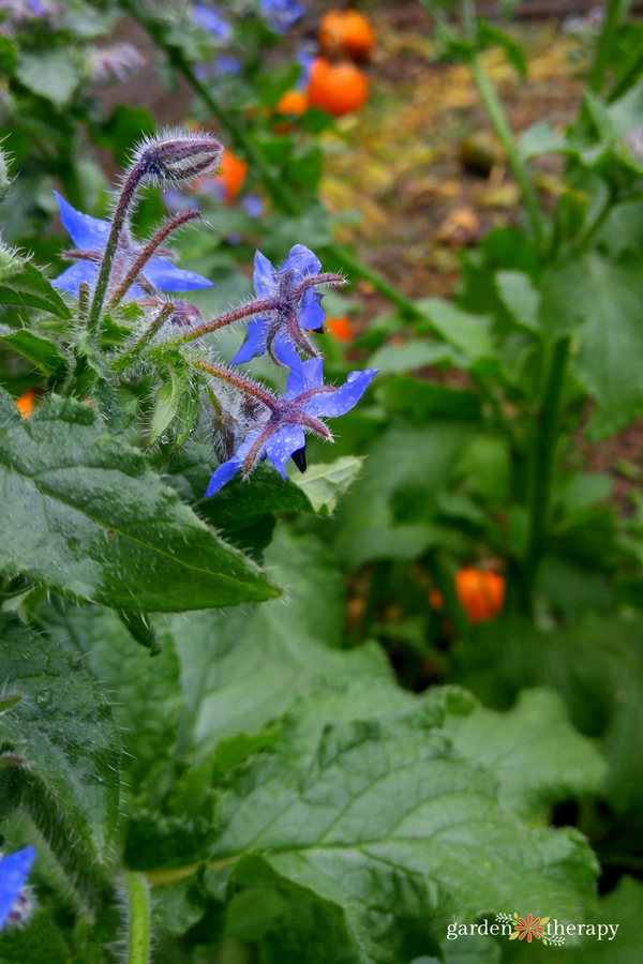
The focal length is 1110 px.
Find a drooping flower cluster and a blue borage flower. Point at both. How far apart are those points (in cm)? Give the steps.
Drooping flower cluster: pixel (267, 318), depth ≈ 15.1 cm
Blue borage flower: pixel (292, 419), depth ≈ 14.6 cm
Gap in the image plane ≈ 1.4 cm
Depth gap = 15.1 − 14.6 = 0.5 cm
Total distance = √(gap in the image plane² + depth gap²) = √(1.4² + 0.5²) = 1.5 cm
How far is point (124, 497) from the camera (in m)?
0.132
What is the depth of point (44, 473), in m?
0.134
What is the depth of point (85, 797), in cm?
13.8
